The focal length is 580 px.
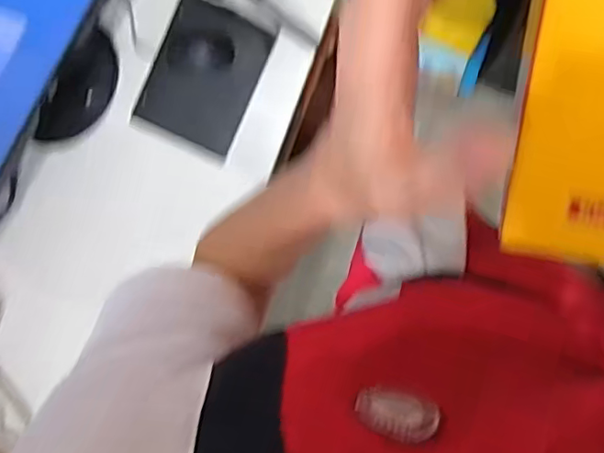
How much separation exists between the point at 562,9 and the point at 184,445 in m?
0.23

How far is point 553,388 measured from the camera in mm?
369

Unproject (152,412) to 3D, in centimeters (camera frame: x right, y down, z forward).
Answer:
(-6.6, 8.1, 28.3)

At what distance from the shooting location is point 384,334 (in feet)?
1.27

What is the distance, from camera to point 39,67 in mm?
711

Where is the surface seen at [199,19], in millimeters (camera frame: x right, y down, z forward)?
(-140, -290, 786)

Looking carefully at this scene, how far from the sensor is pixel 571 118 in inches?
8.48

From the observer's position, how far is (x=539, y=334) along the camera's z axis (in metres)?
0.44

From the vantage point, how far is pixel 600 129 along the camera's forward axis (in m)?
0.21

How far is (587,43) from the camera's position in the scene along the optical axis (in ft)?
0.61

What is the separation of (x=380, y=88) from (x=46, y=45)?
0.62m

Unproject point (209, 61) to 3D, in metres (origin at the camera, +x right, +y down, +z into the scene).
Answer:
(-0.128, -0.238, 0.810)

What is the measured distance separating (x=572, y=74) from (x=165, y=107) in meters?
0.71

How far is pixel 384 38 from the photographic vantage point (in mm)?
183

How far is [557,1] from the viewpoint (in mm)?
178
